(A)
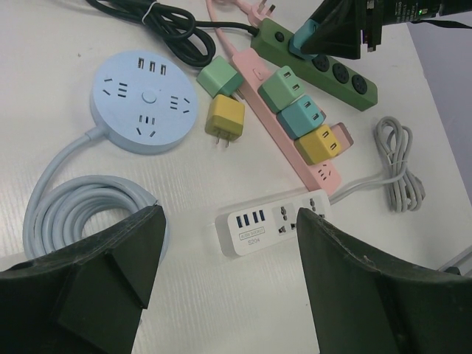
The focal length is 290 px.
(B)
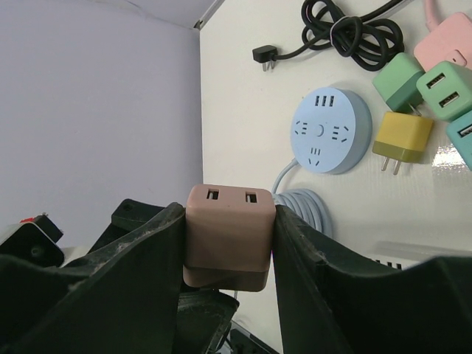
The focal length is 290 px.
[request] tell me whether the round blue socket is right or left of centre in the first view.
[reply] left
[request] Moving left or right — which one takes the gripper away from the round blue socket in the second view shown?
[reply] left
